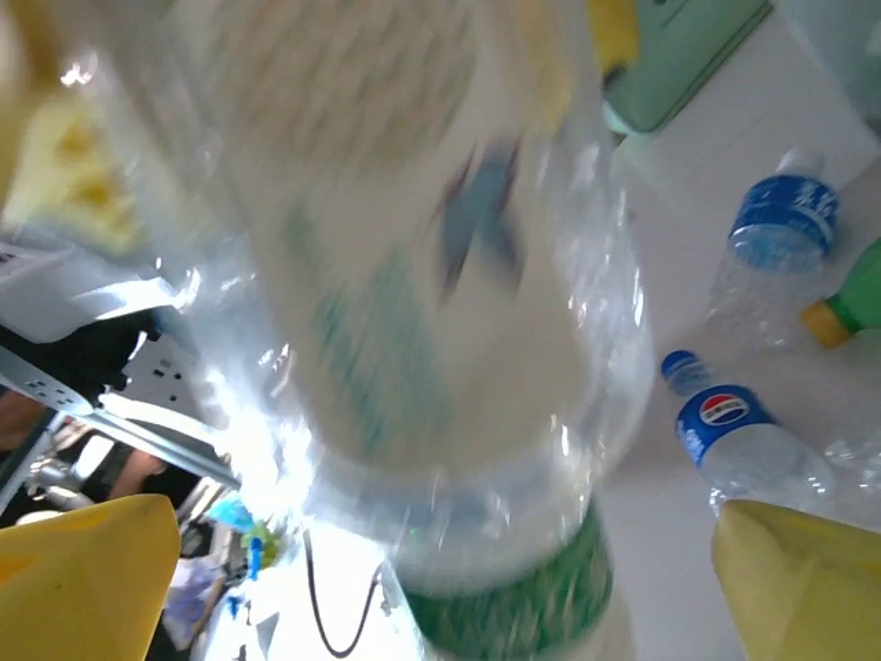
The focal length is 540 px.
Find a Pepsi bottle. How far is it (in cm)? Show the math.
Position in the image: (750, 457)
Endpoints: (706, 480), (769, 413)
Size in the image = sqrt((769 - 706)**2 + (480 - 413)**2) = 92 px
True size ~ 5.5 cm
Distance from the camera = focal length * true size / size in the image = 540 * 5.5 / 92 = 32.3 cm
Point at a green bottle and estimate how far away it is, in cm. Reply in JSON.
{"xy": [851, 310], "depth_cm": 32.3}
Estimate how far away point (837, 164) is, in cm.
43.4
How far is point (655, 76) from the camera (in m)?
0.628
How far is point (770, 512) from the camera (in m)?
0.083
